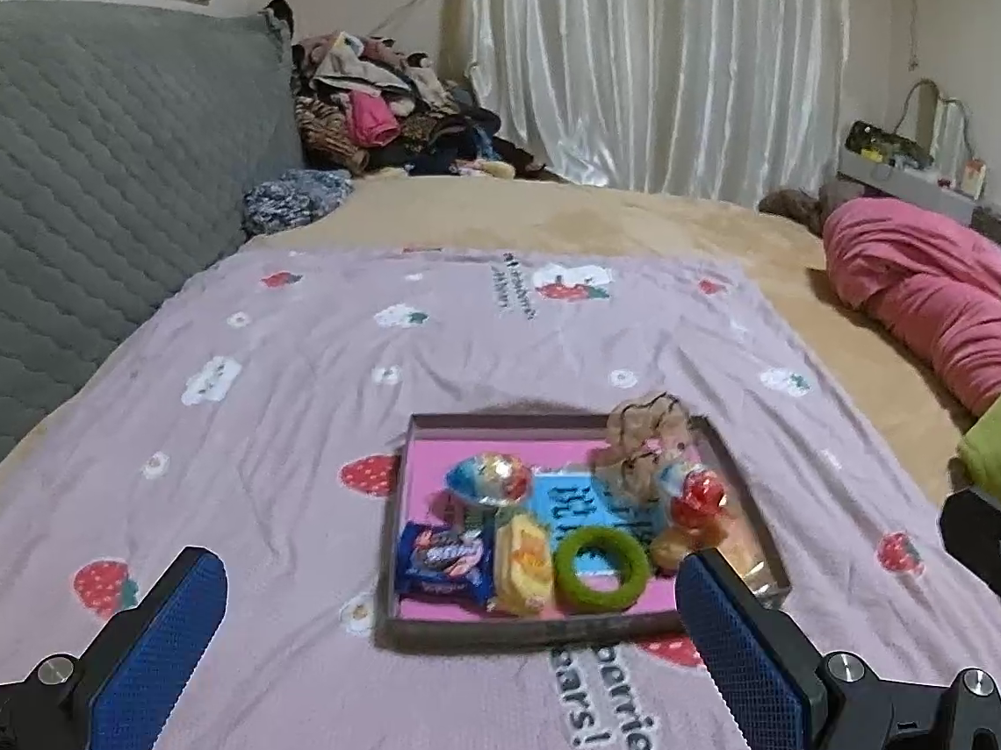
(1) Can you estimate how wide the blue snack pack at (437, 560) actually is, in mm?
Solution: 71
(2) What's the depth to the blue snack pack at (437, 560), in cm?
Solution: 38.6
